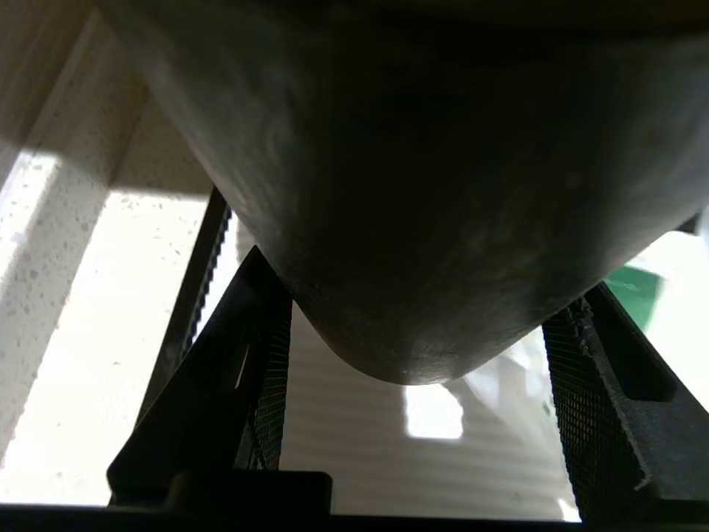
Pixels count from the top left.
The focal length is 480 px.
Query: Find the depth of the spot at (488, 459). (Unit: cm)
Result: 18.6 cm
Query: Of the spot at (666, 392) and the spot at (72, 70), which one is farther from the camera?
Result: the spot at (72, 70)
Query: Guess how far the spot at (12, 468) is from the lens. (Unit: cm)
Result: 20.8 cm
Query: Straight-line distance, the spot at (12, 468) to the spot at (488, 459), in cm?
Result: 20.1 cm
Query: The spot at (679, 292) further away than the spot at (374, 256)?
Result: yep
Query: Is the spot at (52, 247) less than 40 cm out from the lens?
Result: yep
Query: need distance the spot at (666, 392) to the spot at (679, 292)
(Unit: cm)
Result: 9.7 cm
